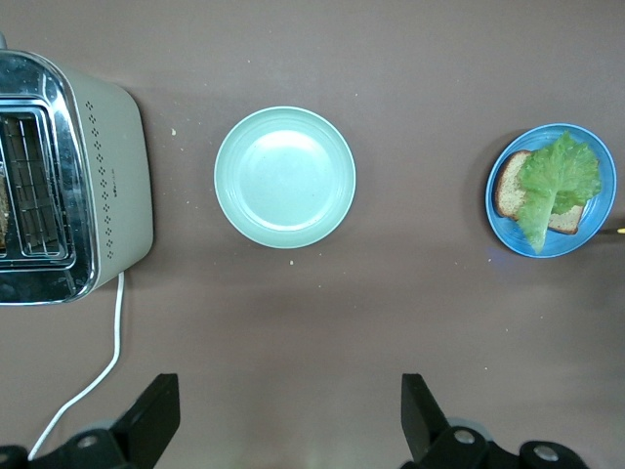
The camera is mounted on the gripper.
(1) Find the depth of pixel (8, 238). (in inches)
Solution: 14.7 in
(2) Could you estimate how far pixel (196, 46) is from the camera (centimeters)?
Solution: 51.0 cm
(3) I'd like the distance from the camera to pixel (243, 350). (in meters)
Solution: 0.612 m
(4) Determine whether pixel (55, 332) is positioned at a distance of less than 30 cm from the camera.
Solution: no
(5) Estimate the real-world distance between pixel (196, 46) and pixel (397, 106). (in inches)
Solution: 11.4 in
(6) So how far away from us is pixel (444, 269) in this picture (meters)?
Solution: 0.599 m
